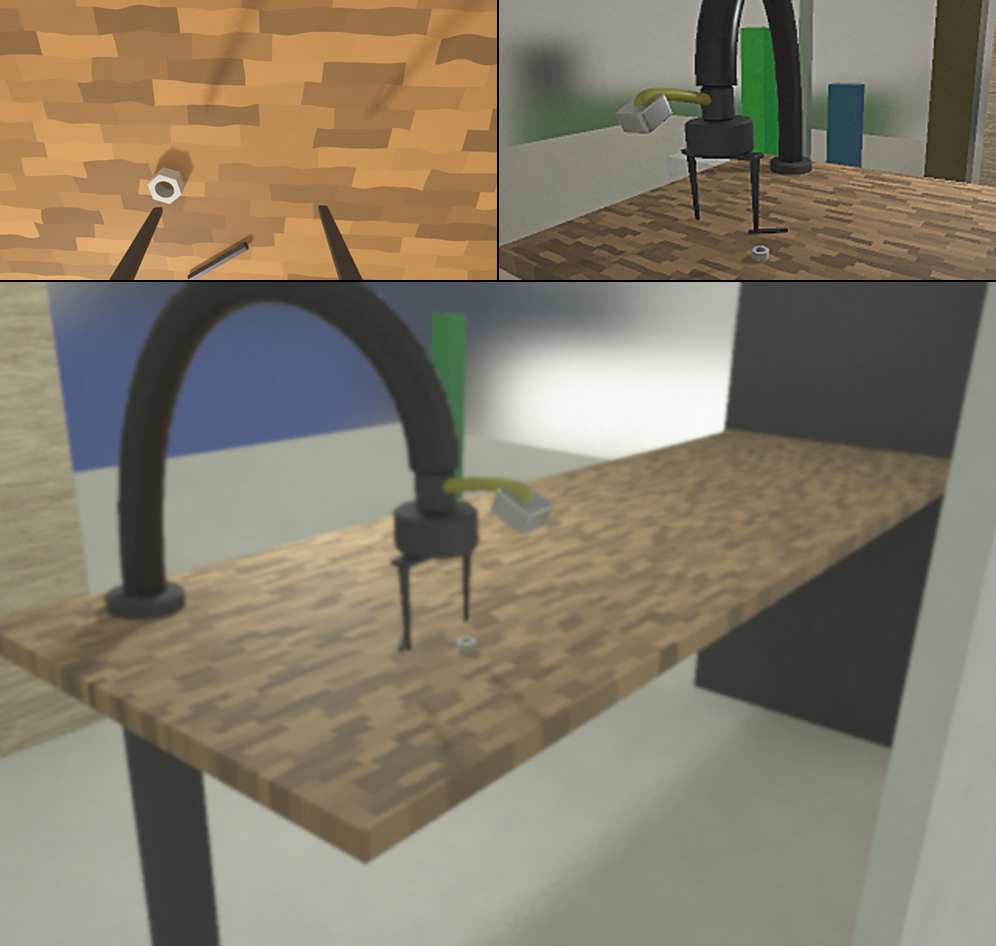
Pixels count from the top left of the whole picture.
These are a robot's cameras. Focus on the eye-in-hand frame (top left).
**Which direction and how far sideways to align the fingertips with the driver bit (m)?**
Left: 0.017 m.

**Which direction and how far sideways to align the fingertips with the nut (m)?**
Left: 0.051 m.

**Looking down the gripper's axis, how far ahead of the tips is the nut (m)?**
0.031 m.

